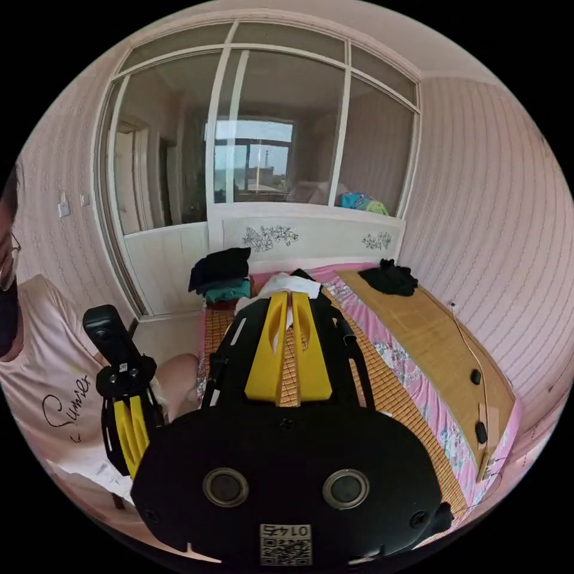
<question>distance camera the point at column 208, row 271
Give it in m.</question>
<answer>It's roughly 0.909 m from the lens.</answer>
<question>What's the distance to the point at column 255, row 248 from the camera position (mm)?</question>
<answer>It's roughly 1267 mm from the lens.</answer>
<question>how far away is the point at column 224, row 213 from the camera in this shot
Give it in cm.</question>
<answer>It's roughly 106.7 cm from the lens.</answer>
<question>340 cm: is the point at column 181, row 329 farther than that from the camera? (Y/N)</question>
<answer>N</answer>
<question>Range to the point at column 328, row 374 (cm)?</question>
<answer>Close to 6.4 cm.</answer>
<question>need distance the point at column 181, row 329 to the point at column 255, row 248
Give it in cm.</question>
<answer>Around 110.5 cm, point to point.</answer>
